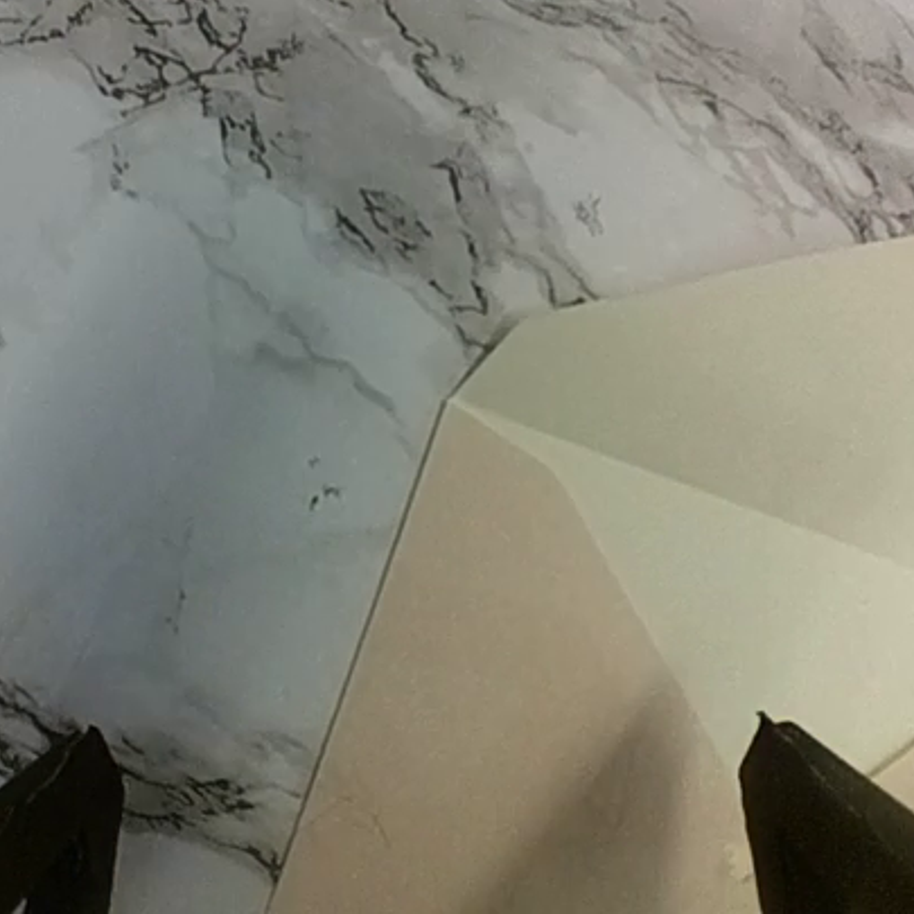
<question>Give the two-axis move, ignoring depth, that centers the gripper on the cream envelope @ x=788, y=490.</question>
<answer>Right 0.064m, up 0.018m</answer>
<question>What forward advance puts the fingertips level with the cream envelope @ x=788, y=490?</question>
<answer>Approx. 0.044m</answer>
